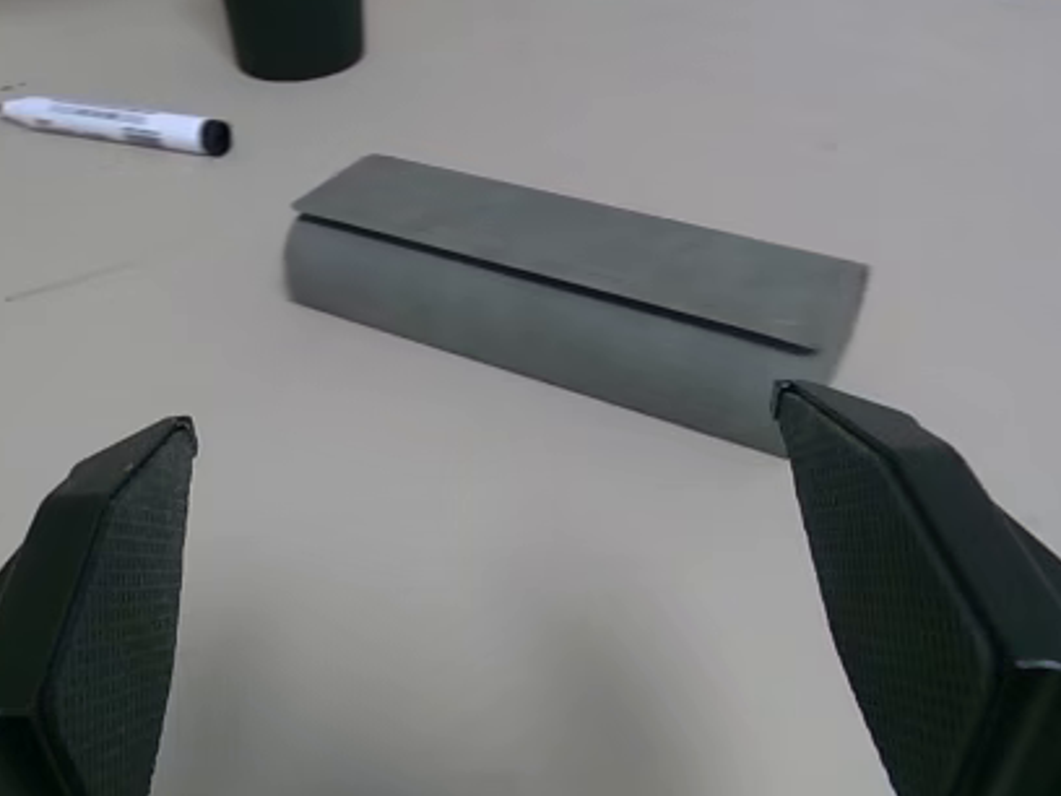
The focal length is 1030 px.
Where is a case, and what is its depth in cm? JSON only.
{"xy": [581, 297], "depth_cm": 24.5}
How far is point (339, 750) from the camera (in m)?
0.19
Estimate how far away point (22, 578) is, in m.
0.09
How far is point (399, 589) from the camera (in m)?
0.22
